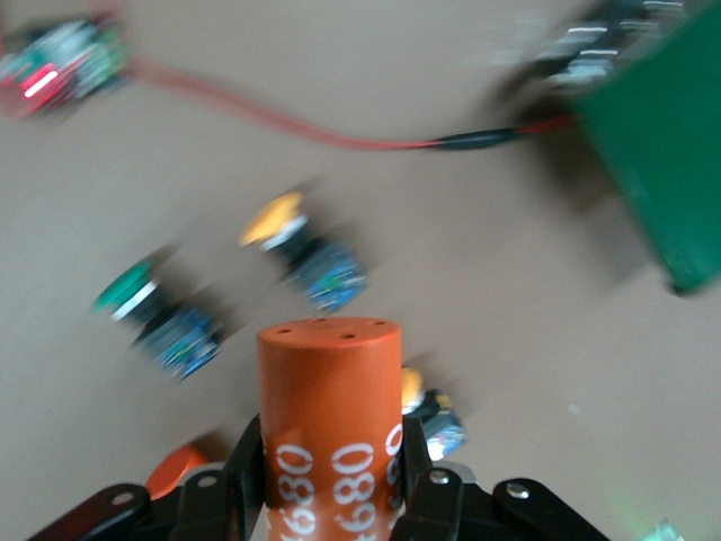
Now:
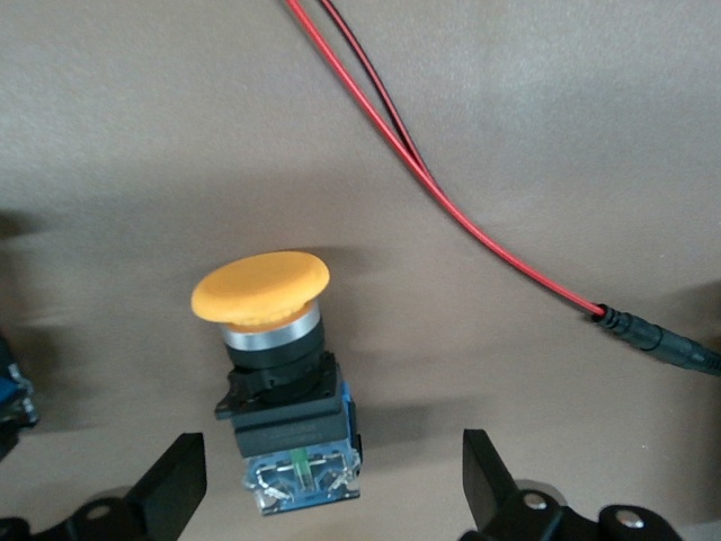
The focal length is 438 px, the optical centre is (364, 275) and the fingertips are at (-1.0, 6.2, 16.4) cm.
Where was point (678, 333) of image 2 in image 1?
[483, 130]
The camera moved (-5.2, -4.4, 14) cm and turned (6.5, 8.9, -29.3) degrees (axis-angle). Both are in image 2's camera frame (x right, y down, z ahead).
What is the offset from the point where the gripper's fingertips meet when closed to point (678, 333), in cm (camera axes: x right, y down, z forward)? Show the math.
In image 1: (483, 130)
Lens distortion: small
Without the rotation = (483, 130) rotated by (-6.5, -8.9, 29.3) degrees = (453, 241)
Disparity in x = 453 - 678 = -225 px
Pixels from centre = 453 - 364 = 89 px
Depth = (focal length * move right - pixels from centre * move ahead) / disparity = (438 * (-5.2) - 89 * 14) / (-225) = (-2277.6 - 1246) / (-225) = -3523.6 / (-225) = 15.7 cm
Right of the camera = (x - centre x) * depth / focal length = (678 - 364) * 15.7 / 438 = 11.3 cm
Down from the camera = (y - centre y) * depth / focal length = (333 - 275) * 15.7 / 438 = 2.1 cm
Offset = (right, down, depth) - fingertips = (11.3, 2.1, 15.7) - (-1.0, 6.2, 16.4) = (12.3, -4.1, -0.7) cm
Between the fingers? no
